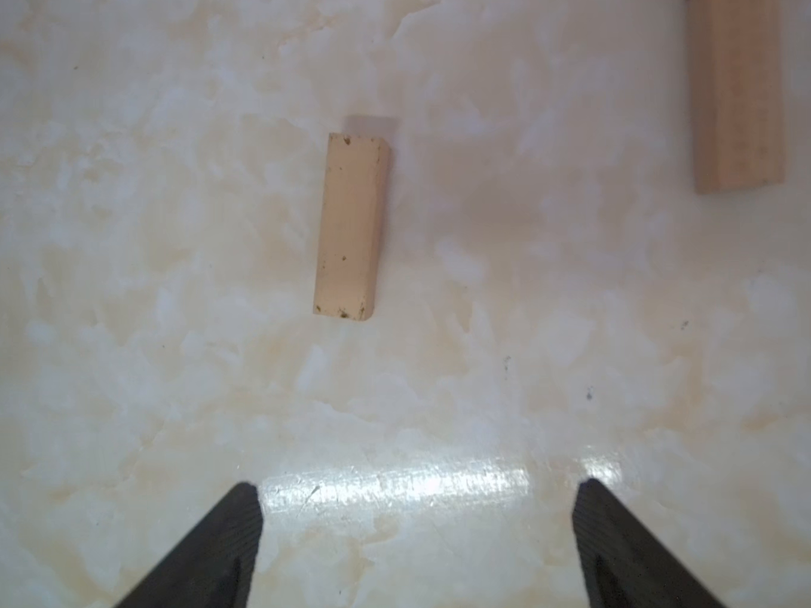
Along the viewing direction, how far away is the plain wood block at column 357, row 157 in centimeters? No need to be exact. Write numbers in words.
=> seventeen centimetres
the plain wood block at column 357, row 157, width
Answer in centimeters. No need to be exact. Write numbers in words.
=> three centimetres
